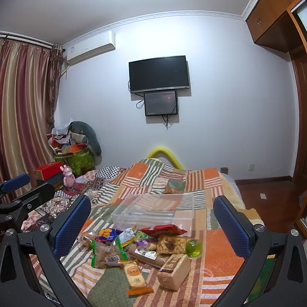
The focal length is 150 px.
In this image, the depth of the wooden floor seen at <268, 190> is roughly 1.44 meters.
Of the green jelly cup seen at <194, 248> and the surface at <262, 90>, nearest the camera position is the green jelly cup seen at <194, 248>.
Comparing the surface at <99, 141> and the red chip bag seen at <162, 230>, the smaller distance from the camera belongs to the red chip bag seen at <162, 230>.
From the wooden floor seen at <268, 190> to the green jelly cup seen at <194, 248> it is 1.84 meters.
